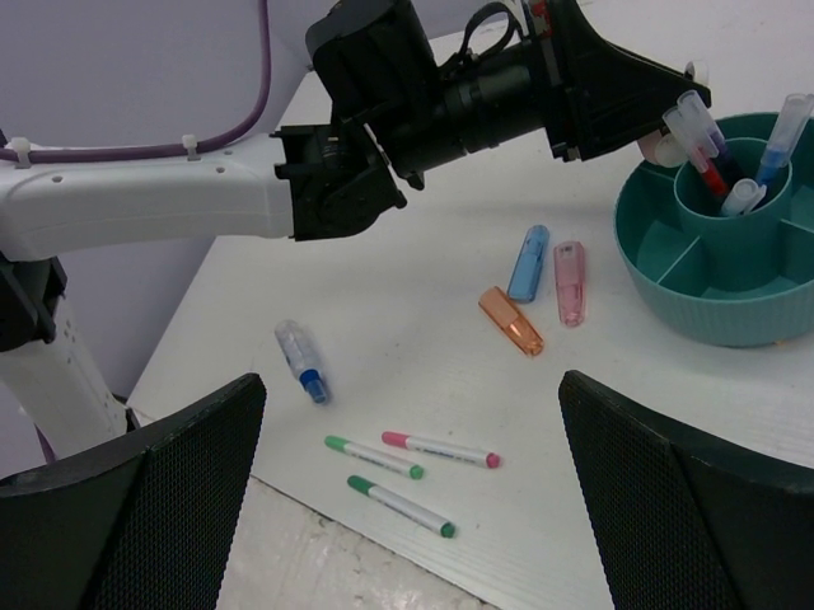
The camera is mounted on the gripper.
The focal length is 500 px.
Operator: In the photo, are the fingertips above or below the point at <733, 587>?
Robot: In the photo, the fingertips are above the point at <733, 587>.
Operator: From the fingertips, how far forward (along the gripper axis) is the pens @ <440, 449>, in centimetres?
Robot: About 11.2 cm, forward only.
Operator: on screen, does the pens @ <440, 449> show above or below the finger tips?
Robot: The pens @ <440, 449> appears below the finger tips in the picture.
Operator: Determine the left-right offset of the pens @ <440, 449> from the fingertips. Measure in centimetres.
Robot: Looks like 2.2 cm right.
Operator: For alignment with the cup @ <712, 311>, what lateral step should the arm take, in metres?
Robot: Roughly 0.186 m right for the cup @ <712, 311>.
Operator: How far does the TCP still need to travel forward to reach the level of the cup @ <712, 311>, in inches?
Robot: Roughly 4.6 in.
